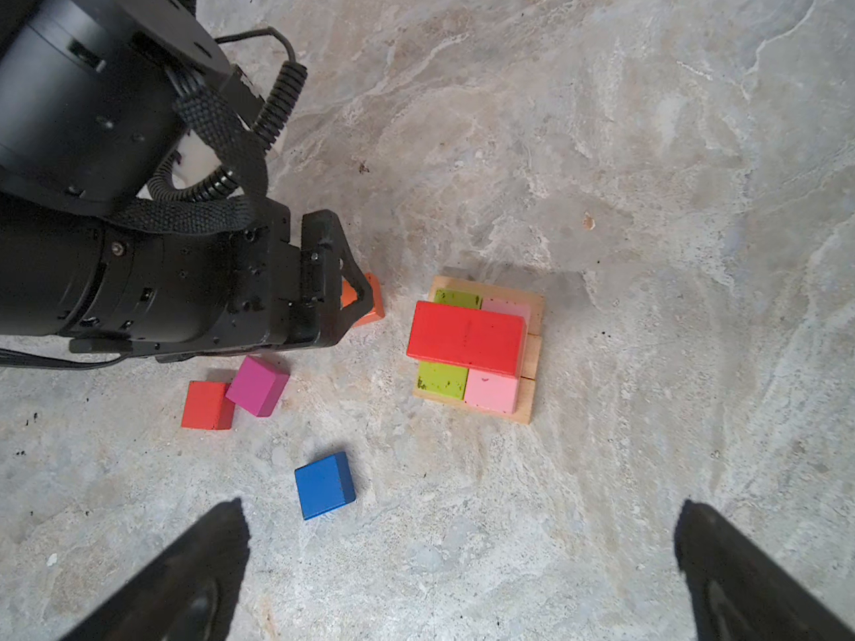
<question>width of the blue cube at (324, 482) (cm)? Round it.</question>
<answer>3 centimetres</answer>
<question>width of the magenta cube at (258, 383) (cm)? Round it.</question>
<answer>3 centimetres</answer>
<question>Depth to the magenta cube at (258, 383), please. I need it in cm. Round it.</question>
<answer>31 centimetres</answer>
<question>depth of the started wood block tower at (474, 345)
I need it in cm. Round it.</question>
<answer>24 centimetres</answer>
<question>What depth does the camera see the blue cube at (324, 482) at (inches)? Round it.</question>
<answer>11 inches</answer>
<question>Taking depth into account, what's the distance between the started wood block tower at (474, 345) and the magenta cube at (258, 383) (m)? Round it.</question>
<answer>0.17 metres</answer>
